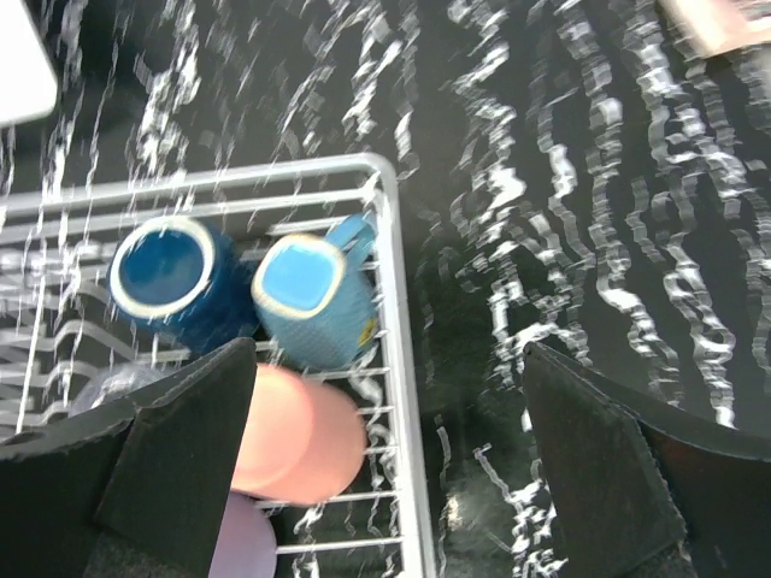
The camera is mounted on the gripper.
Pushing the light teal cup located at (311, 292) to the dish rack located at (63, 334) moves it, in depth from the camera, farther
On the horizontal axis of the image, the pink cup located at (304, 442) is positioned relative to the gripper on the left.
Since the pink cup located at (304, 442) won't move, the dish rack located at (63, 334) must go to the right in the image to meet it.
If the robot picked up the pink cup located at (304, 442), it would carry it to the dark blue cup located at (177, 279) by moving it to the left in the frame.
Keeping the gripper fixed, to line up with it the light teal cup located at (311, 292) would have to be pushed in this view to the right.
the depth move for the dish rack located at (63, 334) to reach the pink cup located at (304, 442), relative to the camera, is closer
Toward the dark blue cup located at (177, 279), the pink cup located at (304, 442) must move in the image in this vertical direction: up.
